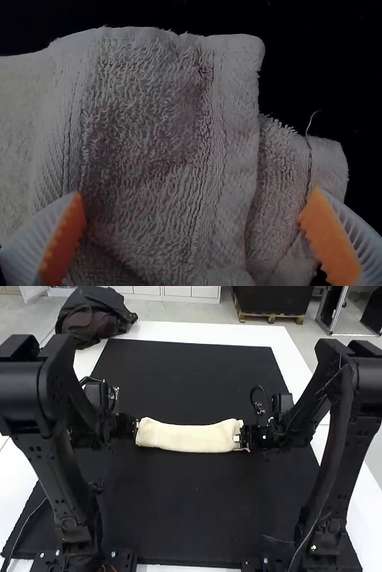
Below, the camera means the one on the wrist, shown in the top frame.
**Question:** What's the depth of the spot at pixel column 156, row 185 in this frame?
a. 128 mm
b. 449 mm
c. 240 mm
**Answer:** a

